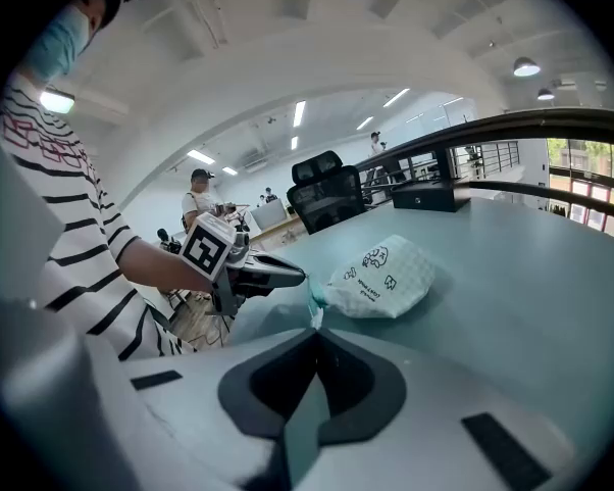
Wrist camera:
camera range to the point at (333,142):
4.93 m
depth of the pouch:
0.18 m
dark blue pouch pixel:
No dark blue pouch in view
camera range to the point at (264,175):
5.07 m
